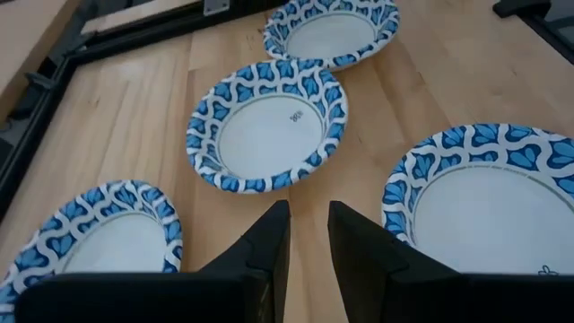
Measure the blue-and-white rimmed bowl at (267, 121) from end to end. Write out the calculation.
True size ~ 17.8 cm
Edge pixels: (194, 167), (340, 85)
Size in the image = sqrt((340 - 194)**2 + (167 - 85)**2) = 167 px
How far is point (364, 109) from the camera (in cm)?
35.2
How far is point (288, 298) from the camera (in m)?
0.26
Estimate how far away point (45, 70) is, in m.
0.58
